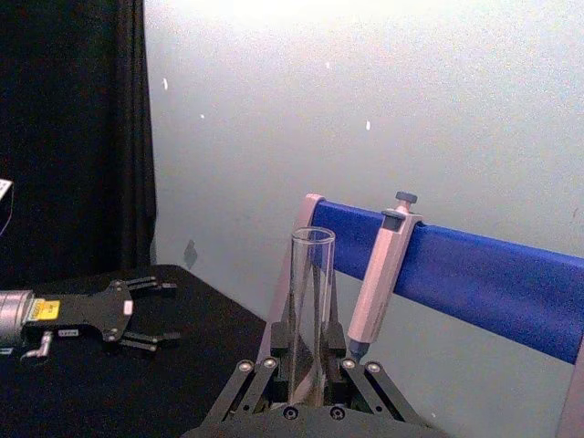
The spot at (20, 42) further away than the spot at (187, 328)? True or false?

True.

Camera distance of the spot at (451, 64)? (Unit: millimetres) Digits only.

393

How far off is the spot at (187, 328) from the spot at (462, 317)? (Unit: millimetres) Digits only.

472

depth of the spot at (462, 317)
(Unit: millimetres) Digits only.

281

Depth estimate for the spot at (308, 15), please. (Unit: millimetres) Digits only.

536

